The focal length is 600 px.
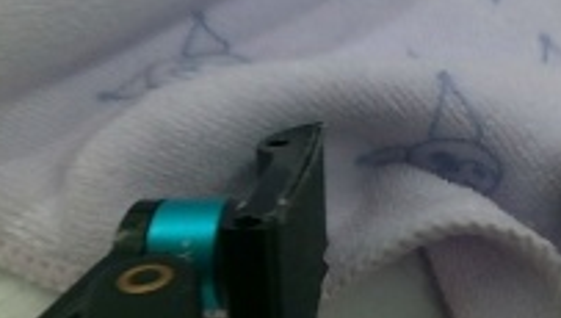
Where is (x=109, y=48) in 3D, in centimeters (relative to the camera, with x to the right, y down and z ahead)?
(-2.8, -1.9, 10.9)

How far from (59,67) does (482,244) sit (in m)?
0.07

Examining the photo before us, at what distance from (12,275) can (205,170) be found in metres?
0.03

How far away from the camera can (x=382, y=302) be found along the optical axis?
0.299 feet

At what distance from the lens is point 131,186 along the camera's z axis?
0.321 ft

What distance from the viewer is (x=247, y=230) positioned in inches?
2.83

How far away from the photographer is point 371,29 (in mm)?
123

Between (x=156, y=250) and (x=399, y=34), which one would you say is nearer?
(x=156, y=250)

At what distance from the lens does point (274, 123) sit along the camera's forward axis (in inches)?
3.94

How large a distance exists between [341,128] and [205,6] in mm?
37

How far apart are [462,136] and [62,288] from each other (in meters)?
0.07

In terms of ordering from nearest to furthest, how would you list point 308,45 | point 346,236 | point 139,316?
point 139,316
point 346,236
point 308,45

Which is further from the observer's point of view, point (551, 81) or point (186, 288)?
point (551, 81)

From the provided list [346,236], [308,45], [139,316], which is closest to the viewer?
[139,316]

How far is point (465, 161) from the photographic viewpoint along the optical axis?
0.10 m

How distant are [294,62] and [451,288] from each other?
4.6 centimetres

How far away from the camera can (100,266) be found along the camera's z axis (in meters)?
0.08

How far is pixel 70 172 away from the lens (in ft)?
0.33

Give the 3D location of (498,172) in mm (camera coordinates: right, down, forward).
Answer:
(38, 2, 99)

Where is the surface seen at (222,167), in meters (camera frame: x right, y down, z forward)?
(-0.009, 0.001, 0.100)

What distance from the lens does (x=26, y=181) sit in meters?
0.10
